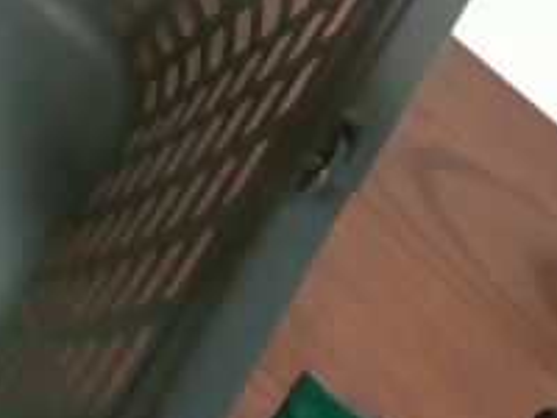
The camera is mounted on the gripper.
Input: Please report the distance between the lens and the point at (419, 402).
a. 980 millimetres
b. 577 millimetres
c. 1666 millimetres
Output: b
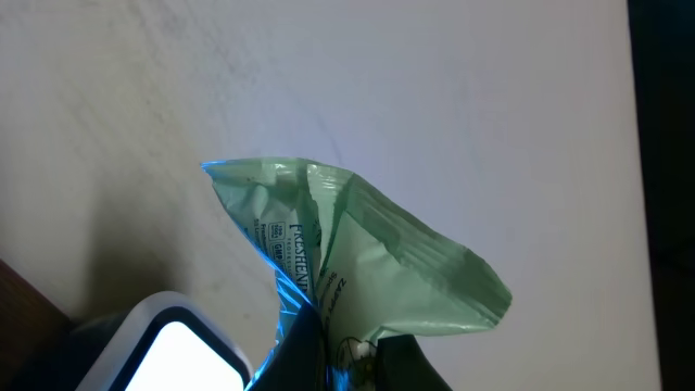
Input: Please report the distance between the lens and the point at (95, 146).
a. 169 millimetres
b. 356 millimetres
Output: a
